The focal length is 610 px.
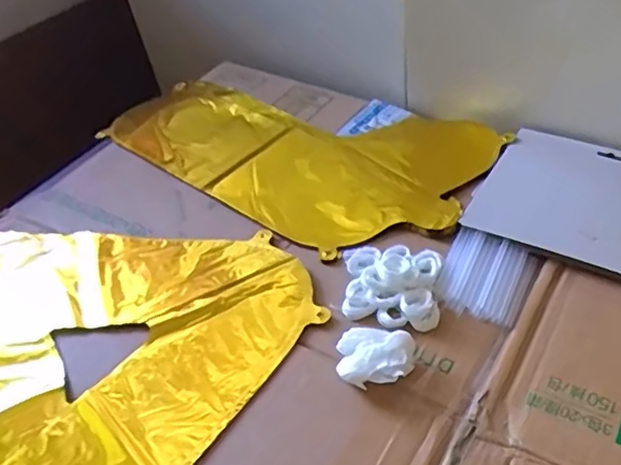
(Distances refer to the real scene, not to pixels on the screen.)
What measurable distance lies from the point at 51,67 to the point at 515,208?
92.5 centimetres

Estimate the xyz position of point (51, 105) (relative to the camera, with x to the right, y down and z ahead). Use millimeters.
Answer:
(-457, -223, 1206)

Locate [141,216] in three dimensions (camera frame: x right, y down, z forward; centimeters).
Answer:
(-15.4, -1.3, 60.4)

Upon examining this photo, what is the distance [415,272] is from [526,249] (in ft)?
0.350

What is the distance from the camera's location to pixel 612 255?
478mm

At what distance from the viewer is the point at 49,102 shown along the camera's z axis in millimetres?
1200

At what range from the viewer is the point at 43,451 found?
0.434 m

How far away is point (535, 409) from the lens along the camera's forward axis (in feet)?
1.316

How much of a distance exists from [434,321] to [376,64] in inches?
44.60

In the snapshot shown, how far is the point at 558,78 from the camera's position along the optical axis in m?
0.619

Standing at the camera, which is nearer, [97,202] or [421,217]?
[421,217]

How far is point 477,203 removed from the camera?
1.801 feet

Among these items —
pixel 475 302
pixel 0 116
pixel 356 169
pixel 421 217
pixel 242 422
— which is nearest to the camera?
pixel 242 422

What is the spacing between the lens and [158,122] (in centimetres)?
73.8

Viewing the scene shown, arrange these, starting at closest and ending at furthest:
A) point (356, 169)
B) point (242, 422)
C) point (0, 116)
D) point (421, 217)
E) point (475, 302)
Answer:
point (242, 422)
point (475, 302)
point (421, 217)
point (356, 169)
point (0, 116)

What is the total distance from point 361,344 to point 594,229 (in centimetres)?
23.6

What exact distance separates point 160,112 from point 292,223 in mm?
269

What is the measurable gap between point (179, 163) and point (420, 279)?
304 mm

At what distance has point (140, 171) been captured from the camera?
65.2cm

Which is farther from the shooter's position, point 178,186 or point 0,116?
point 0,116

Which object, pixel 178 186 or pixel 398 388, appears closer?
pixel 398 388

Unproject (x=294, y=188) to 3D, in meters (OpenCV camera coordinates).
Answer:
(-0.012, -0.042, 0.608)

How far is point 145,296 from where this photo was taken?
0.521 m
